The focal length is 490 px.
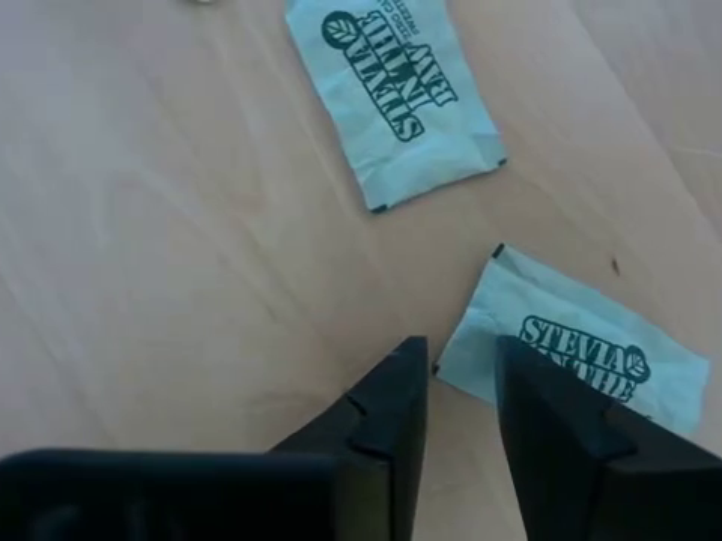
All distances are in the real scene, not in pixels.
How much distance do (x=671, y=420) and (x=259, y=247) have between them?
10.7cm

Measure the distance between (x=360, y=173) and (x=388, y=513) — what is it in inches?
2.89

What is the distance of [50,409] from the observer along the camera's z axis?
4.29 inches

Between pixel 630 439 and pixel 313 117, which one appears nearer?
pixel 630 439

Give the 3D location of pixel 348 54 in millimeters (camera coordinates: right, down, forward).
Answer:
(-3, -50, 114)

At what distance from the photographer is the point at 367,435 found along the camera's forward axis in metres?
0.064

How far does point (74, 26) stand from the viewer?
0.375 ft

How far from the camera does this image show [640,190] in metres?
0.116

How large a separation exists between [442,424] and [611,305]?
50 mm

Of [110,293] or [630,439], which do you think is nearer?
[630,439]

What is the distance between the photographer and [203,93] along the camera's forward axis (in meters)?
0.114

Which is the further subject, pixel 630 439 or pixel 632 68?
pixel 632 68

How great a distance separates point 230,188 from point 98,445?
6.2 centimetres

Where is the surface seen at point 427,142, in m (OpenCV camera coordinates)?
(0.016, -0.030, 0.112)

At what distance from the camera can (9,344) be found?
0.360 feet

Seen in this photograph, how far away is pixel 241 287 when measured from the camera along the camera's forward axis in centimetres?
11.2

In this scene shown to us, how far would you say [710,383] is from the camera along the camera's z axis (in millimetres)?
113

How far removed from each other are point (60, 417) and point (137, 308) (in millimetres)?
27

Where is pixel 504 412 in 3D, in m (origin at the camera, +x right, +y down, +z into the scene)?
(0.029, 0.029, 0.096)

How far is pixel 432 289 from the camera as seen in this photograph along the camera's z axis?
11.3 cm
